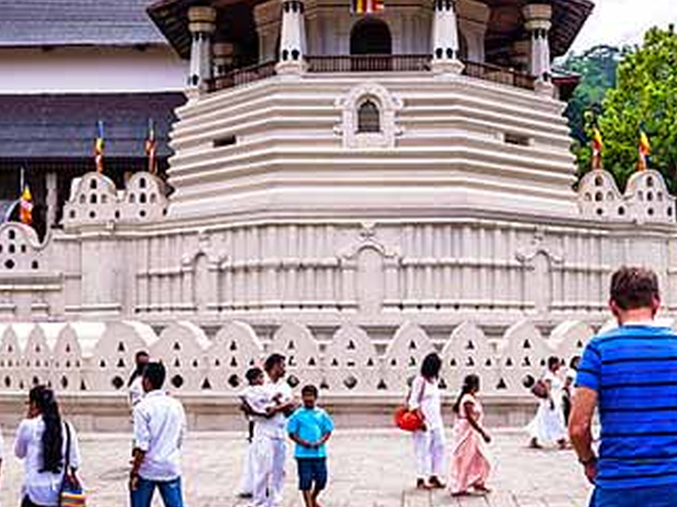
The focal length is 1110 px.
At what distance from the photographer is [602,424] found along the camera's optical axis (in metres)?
4.67

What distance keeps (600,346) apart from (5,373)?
1720 centimetres

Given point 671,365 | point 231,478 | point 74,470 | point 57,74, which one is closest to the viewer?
point 671,365

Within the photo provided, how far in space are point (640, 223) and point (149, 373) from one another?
840 inches

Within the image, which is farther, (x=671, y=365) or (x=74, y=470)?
(x=74, y=470)

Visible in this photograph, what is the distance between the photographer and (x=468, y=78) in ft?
92.2

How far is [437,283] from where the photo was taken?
979 inches

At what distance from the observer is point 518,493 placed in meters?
11.9

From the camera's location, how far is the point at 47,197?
38.4 meters

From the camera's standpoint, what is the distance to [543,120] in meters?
29.8

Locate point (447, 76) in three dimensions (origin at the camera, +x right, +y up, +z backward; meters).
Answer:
(2.74, 4.42, -27.71)

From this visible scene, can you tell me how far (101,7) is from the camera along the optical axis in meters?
45.0

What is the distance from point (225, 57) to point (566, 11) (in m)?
10.1

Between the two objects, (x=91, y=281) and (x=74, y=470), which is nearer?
(x=74, y=470)

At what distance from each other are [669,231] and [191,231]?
39.6 feet

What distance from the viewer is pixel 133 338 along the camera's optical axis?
18.7m

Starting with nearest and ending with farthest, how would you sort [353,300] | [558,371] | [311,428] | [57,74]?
1. [311,428]
2. [558,371]
3. [353,300]
4. [57,74]

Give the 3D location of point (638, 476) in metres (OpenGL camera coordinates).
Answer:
(1.27, -0.95, -4.59)

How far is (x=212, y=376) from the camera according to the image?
18.5 meters

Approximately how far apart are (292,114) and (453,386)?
11731mm

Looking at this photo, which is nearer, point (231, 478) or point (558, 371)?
point (231, 478)

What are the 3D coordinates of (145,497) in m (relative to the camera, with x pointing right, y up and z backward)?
(-1.45, -1.85, -8.46)

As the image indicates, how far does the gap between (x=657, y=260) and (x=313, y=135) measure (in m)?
9.24
